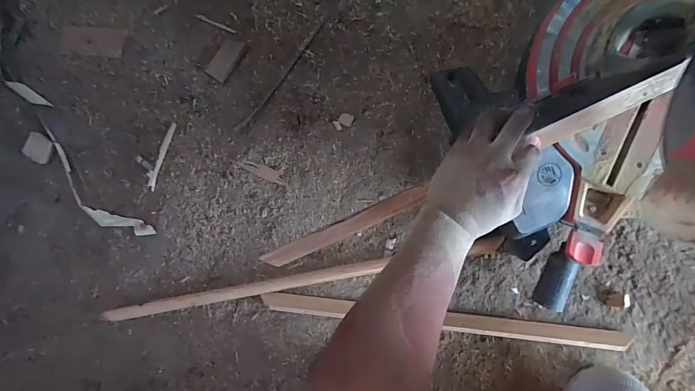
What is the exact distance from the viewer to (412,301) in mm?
311

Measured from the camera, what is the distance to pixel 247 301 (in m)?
0.573

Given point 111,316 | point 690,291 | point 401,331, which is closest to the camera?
point 401,331

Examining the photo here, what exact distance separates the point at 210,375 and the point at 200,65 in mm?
480

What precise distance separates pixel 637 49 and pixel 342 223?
391 millimetres

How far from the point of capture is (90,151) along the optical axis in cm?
61.8

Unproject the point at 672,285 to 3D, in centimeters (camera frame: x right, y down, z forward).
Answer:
(43.5, 12.1, 50.1)

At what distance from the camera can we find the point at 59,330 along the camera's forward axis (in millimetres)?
609

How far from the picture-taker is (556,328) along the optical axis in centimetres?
50.4

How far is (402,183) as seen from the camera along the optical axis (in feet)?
1.754

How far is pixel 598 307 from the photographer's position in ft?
1.667

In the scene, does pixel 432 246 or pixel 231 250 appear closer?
pixel 432 246

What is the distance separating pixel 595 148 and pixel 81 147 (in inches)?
29.45

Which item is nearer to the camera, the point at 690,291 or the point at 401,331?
the point at 401,331

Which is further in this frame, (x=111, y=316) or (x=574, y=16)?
(x=111, y=316)

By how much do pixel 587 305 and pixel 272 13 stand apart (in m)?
0.616

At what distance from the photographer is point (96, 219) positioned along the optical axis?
578 mm

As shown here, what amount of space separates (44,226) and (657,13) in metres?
0.906

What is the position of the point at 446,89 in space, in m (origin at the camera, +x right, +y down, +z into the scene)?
(0.134, -0.143, 0.505)

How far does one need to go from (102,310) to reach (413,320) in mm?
543

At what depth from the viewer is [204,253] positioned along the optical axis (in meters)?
0.579

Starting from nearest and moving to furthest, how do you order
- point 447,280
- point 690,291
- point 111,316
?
1. point 447,280
2. point 690,291
3. point 111,316

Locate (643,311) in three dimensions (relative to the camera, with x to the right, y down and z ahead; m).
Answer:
(0.399, 0.156, 0.505)
